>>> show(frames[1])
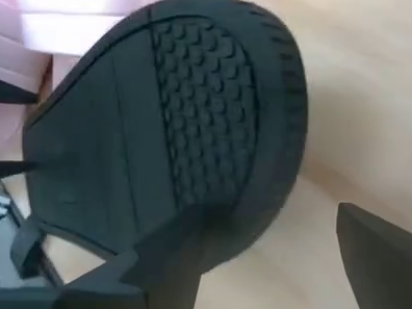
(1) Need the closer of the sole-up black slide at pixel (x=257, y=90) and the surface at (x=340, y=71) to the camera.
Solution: The nearer one is the sole-up black slide at pixel (x=257, y=90).
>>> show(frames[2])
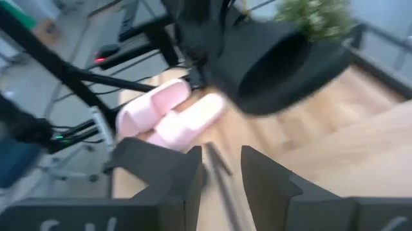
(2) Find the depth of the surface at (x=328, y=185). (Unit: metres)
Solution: It's about 0.354 meters away.
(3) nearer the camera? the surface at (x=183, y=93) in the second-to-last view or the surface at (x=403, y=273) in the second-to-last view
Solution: It's the surface at (x=403, y=273) in the second-to-last view.
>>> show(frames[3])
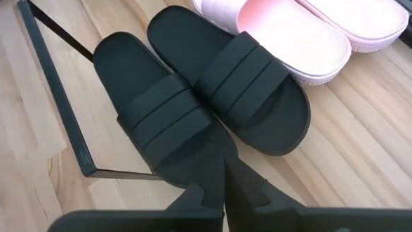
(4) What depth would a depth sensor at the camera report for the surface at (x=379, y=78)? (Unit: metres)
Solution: 0.334 meters, roughly.
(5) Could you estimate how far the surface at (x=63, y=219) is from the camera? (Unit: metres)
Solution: Roughly 0.034 meters from the viewpoint.
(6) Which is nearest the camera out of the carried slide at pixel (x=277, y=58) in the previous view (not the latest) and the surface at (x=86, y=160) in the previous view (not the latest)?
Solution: The nearer one is the carried slide at pixel (x=277, y=58) in the previous view (not the latest).
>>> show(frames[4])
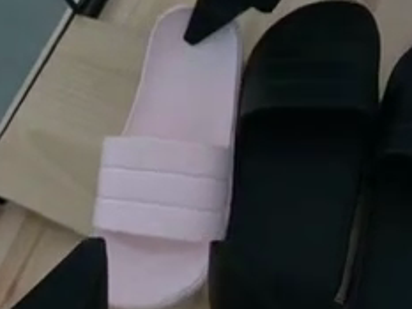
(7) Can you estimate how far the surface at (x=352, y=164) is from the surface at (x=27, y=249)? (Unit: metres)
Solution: roughly 0.291 meters
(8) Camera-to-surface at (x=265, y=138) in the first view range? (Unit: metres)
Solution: 0.102 meters or so.
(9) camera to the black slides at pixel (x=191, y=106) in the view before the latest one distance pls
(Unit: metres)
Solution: Roughly 0.252 meters from the viewpoint.
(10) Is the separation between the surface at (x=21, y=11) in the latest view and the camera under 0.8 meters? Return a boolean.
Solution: false
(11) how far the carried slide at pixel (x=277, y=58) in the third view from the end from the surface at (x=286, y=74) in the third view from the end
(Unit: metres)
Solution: It comes to 0.024 meters.
